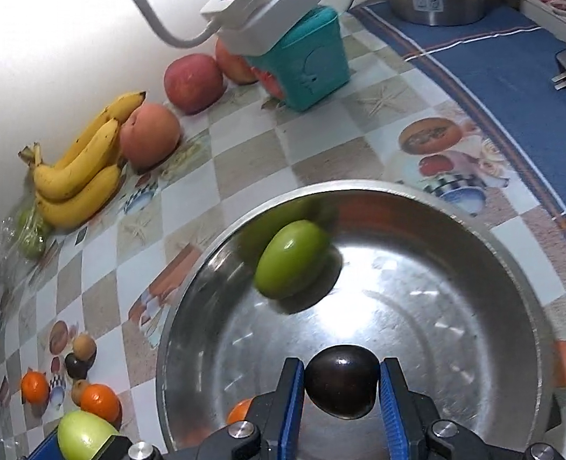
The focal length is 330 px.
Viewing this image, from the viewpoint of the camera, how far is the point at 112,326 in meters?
0.282

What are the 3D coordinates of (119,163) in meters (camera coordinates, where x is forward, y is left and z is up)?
(0.390, 0.214, 0.092)

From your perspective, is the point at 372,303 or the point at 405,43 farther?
the point at 405,43

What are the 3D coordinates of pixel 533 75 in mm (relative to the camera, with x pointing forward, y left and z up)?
(235, -237, 171)

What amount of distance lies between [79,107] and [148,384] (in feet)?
1.326

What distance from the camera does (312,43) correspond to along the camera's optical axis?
25.4 cm

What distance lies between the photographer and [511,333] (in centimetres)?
13.7

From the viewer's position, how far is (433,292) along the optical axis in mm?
183

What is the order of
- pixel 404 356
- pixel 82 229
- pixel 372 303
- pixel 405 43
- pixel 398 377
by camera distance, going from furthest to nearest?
pixel 82 229, pixel 405 43, pixel 372 303, pixel 404 356, pixel 398 377

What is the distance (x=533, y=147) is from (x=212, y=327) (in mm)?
282

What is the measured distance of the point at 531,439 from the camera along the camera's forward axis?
0.096 metres

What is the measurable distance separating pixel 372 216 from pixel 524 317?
0.366 feet

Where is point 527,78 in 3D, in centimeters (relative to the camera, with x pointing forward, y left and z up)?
(23.5, -22.7, 16.4)

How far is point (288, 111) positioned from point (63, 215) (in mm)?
322

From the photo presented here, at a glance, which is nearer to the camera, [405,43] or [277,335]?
[277,335]

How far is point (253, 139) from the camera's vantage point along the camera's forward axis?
0.315m

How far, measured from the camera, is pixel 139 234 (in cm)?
32.0

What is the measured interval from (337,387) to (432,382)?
0.090m

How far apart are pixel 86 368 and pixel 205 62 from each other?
0.360 meters

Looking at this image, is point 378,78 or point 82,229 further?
point 82,229

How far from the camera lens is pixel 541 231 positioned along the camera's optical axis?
0.169 meters

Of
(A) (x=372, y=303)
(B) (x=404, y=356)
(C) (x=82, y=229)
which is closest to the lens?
(B) (x=404, y=356)

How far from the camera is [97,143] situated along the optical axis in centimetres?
34.9
